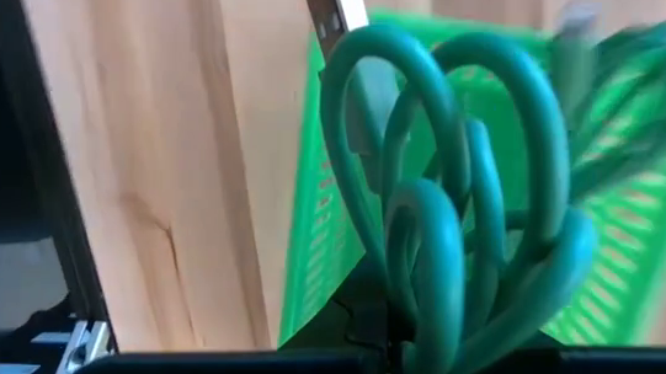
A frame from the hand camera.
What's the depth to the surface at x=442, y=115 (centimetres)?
7.0 centimetres
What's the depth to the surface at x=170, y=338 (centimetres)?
24.0 centimetres
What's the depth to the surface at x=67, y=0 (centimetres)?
19.4 centimetres
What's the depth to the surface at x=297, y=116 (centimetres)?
18.5 centimetres
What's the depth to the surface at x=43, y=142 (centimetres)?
21.8 centimetres
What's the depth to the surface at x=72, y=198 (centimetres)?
22.4 centimetres
